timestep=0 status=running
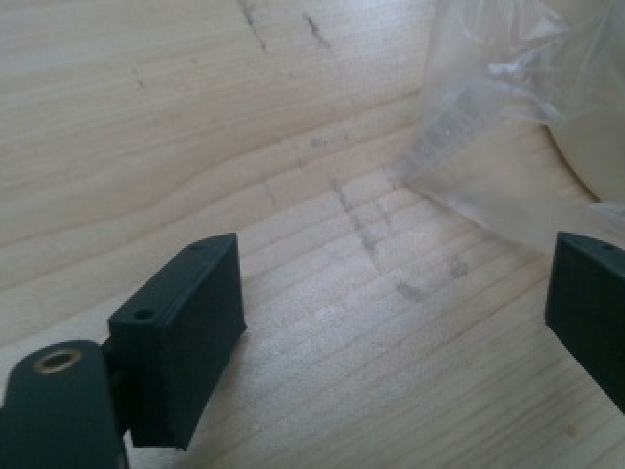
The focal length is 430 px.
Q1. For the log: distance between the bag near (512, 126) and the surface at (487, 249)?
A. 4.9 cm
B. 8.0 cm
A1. A

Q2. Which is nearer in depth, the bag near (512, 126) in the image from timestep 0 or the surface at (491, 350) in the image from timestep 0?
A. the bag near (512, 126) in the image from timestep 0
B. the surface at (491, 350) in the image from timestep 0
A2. B

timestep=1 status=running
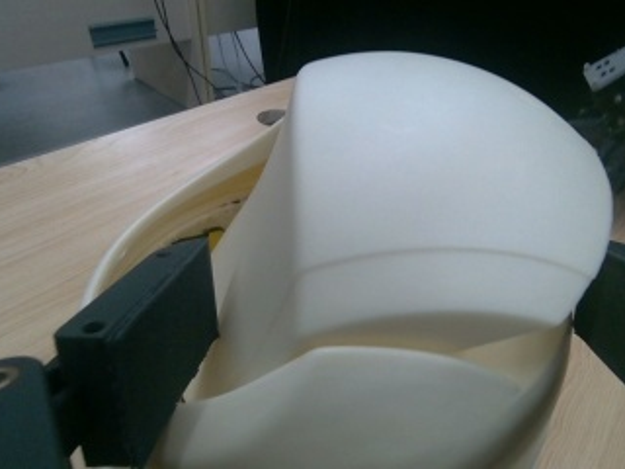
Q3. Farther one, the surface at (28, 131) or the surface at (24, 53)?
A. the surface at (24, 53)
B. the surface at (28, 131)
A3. B

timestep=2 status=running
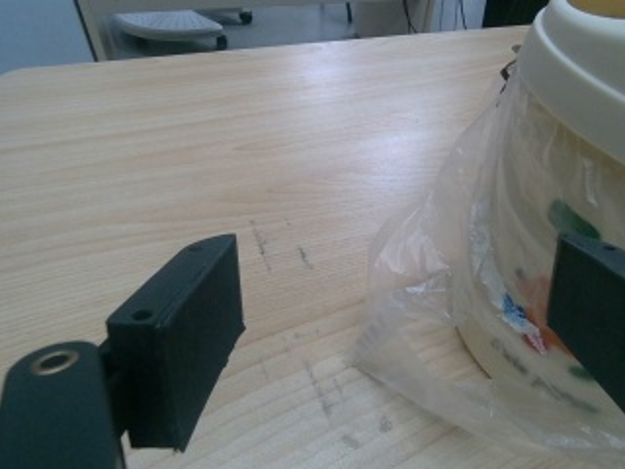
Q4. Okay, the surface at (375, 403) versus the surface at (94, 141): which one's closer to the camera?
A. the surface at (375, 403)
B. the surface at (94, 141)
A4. A

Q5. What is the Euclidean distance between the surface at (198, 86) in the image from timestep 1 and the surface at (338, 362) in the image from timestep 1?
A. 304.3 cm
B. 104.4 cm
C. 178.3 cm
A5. C

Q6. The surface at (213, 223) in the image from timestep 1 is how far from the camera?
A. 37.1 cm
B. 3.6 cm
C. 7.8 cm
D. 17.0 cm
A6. D

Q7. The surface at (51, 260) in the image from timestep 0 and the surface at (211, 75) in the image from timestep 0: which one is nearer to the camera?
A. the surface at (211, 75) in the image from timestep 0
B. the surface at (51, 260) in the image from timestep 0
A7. B

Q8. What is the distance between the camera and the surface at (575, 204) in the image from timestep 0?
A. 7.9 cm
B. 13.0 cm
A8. B

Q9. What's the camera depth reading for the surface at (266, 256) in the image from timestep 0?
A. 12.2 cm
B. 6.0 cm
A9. A

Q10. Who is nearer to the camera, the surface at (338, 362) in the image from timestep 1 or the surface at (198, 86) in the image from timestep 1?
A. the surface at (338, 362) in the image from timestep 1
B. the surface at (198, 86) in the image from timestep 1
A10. A

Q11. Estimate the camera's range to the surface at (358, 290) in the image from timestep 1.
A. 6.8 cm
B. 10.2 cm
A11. A

